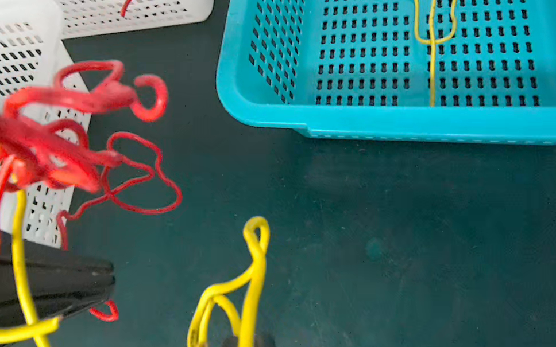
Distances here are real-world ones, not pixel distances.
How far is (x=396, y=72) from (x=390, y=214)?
0.373 ft

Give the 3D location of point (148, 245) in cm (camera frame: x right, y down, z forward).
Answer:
(-11.1, 5.6, 33.1)

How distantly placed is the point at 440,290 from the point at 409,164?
86 mm

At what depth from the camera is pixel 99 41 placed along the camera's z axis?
1.364 ft

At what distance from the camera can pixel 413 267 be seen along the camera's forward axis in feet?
0.939

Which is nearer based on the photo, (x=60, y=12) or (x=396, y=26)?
(x=60, y=12)

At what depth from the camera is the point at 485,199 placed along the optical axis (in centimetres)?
29.0

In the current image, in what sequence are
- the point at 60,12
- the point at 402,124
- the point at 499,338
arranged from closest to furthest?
the point at 402,124 → the point at 499,338 → the point at 60,12

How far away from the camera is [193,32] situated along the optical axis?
0.393 metres

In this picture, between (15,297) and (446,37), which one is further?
(446,37)

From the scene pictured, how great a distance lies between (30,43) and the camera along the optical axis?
337 mm

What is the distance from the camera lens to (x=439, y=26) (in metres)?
0.334

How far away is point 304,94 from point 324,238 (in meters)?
0.118

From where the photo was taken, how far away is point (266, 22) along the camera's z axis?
0.291m

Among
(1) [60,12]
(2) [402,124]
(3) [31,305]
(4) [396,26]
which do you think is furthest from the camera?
(4) [396,26]

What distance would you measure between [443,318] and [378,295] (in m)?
0.041

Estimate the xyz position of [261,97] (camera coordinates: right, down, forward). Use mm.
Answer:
(-12, -52, 275)

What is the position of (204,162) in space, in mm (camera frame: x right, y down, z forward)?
(-66, -11, 344)

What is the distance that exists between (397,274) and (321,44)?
0.638 ft

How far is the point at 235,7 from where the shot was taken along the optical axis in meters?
0.257

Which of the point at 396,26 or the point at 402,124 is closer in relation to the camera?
the point at 402,124

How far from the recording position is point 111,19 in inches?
14.66

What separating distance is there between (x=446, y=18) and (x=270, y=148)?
182 mm
